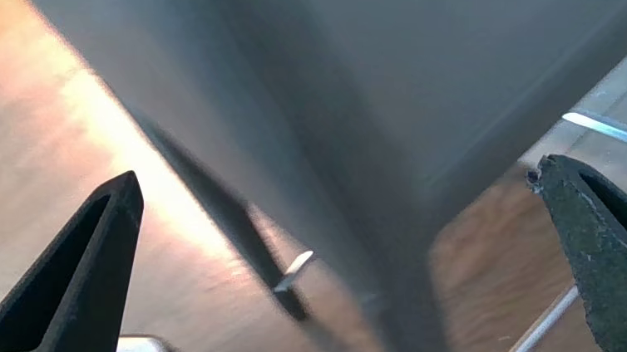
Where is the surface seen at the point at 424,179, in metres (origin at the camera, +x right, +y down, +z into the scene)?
(0.053, 0.002, 0.256)

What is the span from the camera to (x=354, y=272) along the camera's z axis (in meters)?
0.258

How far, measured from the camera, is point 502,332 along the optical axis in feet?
2.250

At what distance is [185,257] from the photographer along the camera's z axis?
99.3 centimetres

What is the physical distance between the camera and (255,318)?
860mm

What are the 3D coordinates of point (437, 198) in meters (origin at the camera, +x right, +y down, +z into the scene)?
(0.061, 0.012, 0.266)

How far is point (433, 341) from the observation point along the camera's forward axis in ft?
1.116

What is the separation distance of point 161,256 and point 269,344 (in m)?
0.315

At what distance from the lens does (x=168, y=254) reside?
39.86 inches

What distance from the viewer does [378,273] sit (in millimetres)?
257

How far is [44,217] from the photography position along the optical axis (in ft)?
3.974

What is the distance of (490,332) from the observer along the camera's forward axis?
0.691 metres

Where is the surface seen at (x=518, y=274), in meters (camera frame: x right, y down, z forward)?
(0.279, 0.135, 0.726)
